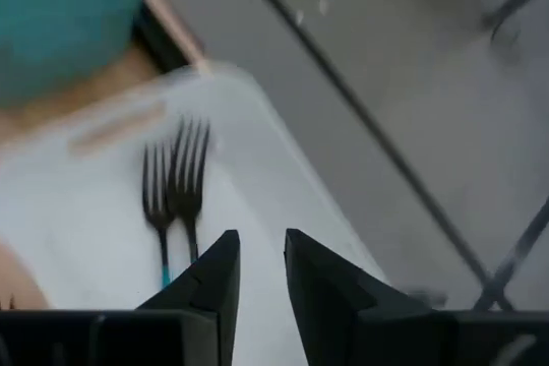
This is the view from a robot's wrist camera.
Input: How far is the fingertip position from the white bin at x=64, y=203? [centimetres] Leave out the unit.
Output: 14.6
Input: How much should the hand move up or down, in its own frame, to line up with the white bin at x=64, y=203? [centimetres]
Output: down by 2.5
